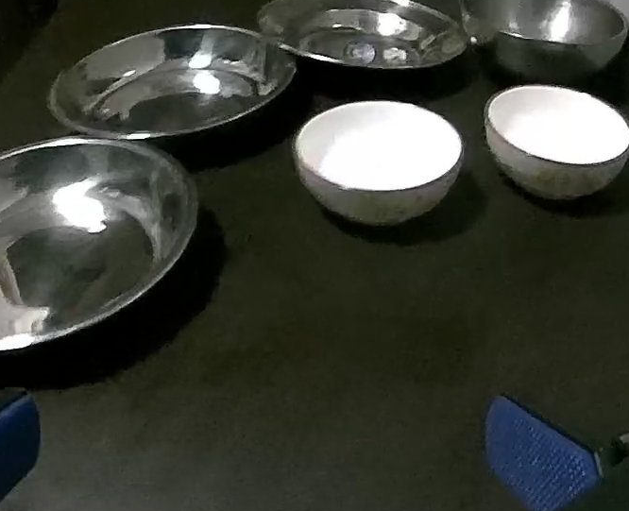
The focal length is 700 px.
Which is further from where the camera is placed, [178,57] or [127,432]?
[178,57]

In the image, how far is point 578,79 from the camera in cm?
44.5

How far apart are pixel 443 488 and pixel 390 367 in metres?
0.062

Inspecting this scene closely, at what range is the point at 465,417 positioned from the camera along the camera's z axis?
10.72 inches

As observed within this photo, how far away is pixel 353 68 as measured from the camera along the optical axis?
17.56 inches

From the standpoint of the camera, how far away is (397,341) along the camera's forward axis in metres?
0.304

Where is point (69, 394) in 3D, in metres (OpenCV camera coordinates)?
(-0.104, 0.060, 0.283)

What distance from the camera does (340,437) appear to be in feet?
0.876

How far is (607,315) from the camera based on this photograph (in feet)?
1.019

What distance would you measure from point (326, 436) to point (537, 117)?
0.767 ft

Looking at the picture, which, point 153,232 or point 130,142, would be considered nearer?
point 153,232

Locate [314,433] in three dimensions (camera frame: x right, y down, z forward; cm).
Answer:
(0.1, 7.0, 26.9)

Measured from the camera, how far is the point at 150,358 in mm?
299

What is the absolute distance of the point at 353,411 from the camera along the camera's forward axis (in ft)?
0.908

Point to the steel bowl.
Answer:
(543, 25)

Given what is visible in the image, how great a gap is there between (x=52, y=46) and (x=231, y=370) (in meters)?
0.401

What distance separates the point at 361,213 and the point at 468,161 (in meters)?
0.095

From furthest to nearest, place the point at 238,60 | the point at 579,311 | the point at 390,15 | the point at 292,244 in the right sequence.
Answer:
1. the point at 390,15
2. the point at 238,60
3. the point at 292,244
4. the point at 579,311
